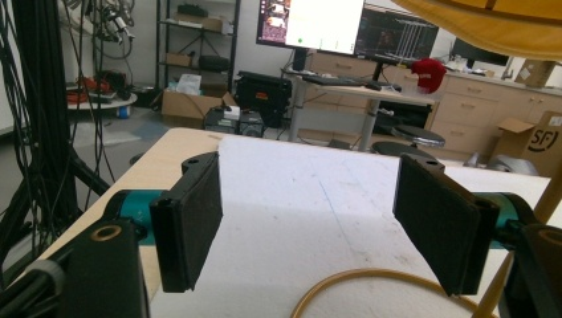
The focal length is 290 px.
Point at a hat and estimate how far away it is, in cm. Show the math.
Position in the image: (428, 68)
Edge pixels: (423, 58), (436, 89)
Span in the image = √((436 - 423)² + (89 - 58)²) = 34 px
Actual span ≈ 19.6 cm
Depth = focal length × actual span / span in the image = 290 × 19.6 / 34 = 167.2 cm
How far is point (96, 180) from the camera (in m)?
1.07
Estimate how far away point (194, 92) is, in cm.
251.8
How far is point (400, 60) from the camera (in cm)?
180.9
